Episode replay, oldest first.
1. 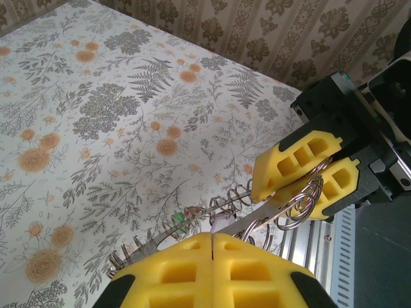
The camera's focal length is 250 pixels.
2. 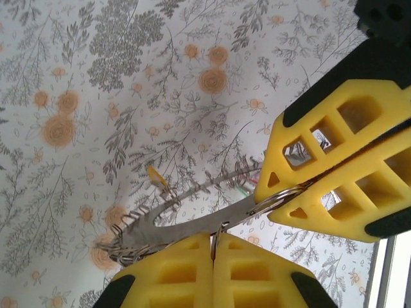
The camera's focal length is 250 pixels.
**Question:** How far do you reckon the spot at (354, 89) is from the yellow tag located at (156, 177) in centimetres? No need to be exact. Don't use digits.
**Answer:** Twenty-seven centimetres

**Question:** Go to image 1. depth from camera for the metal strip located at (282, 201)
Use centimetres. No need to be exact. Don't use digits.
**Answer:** Fifteen centimetres

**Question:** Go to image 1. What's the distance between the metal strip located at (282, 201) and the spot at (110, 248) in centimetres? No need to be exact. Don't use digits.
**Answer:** Thirty centimetres

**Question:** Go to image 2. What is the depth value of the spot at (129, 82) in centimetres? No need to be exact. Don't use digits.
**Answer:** Thirty-five centimetres

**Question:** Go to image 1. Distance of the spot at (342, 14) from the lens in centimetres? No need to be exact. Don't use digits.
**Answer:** Fifty-six centimetres

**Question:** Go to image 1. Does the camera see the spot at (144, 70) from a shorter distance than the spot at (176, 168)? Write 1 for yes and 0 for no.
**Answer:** 0

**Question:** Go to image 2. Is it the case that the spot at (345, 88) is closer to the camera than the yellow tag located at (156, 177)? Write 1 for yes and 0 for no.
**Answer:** 1

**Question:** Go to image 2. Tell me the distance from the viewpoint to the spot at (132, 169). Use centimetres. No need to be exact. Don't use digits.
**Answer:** Thirty-two centimetres

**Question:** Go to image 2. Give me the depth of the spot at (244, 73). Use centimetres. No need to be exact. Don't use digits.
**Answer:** Thirty-five centimetres

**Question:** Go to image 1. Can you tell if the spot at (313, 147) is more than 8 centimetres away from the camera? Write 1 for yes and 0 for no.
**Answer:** 1

